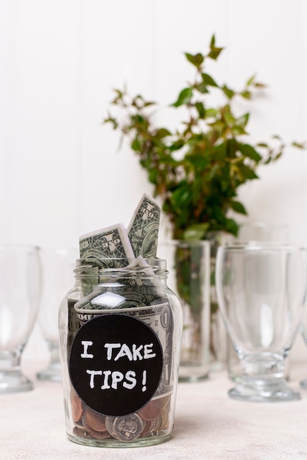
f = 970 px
Q1. How far is the glass vase at pixel [192, 303] from the stemmed wine glass at pixel [53, 300] in meters?
A1. 0.141

Q2. How far off is the coin in jar at pixel [127, 427] from whoever took this picture in meters?
A2. 0.685

Q3. Where along the depth axis is the stemmed wine glass at pixel [53, 300], counting from the camera in meters?
A3. 0.981

